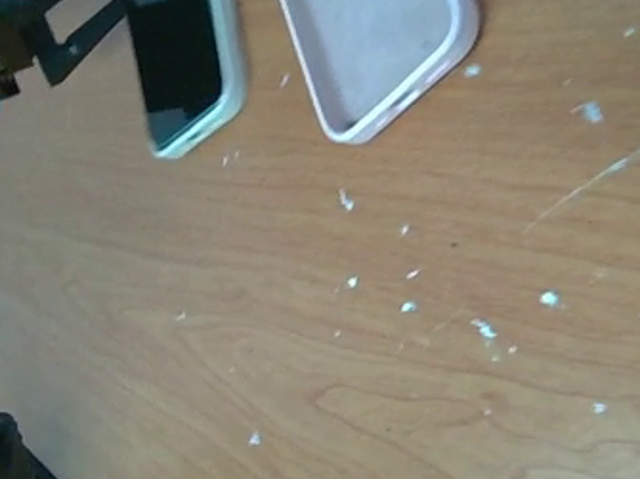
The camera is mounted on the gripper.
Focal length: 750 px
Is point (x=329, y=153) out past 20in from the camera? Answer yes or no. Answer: No.
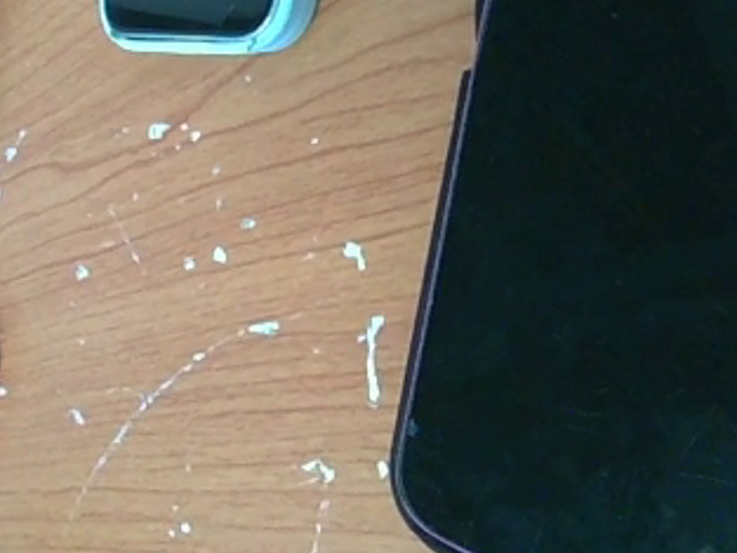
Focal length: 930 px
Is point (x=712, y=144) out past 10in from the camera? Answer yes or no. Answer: No.
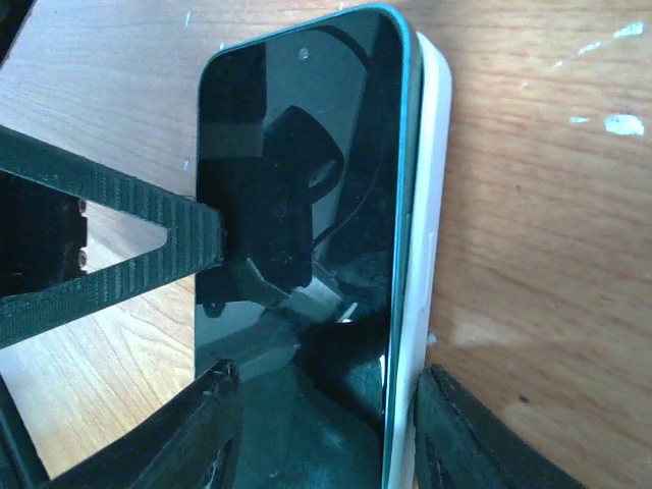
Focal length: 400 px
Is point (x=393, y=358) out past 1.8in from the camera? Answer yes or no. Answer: Yes.
